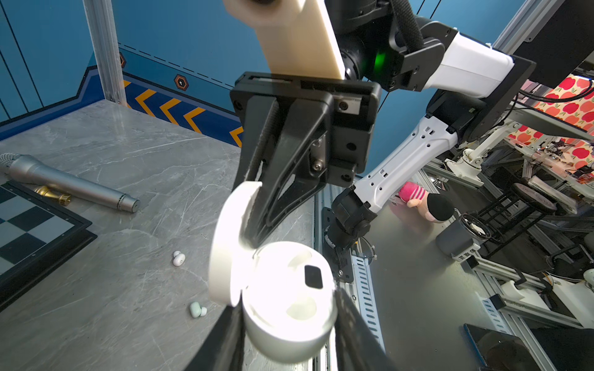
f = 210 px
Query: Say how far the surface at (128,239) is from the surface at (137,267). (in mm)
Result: 60 mm
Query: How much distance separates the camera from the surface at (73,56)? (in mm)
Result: 556 mm
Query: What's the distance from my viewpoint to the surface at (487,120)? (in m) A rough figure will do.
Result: 0.33 m
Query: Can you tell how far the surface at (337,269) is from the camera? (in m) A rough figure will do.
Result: 0.47 m
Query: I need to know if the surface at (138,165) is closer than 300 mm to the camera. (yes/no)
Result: no
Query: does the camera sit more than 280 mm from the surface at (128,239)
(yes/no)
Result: yes
